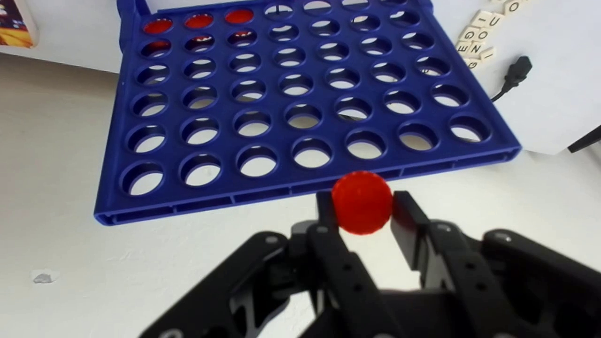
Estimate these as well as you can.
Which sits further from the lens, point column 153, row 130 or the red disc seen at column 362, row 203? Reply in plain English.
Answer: Of the red disc seen at column 362, row 203 and point column 153, row 130, the one sitting further away is point column 153, row 130.
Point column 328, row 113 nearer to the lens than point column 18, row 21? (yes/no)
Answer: yes
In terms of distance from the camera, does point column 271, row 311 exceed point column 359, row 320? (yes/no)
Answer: yes
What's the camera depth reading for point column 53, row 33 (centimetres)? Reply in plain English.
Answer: The distance from the camera to point column 53, row 33 is 34.6 cm.
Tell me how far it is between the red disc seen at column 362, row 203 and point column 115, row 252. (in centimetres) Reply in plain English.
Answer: A string stretched from the red disc seen at column 362, row 203 to point column 115, row 252 would measure 28.6 cm.
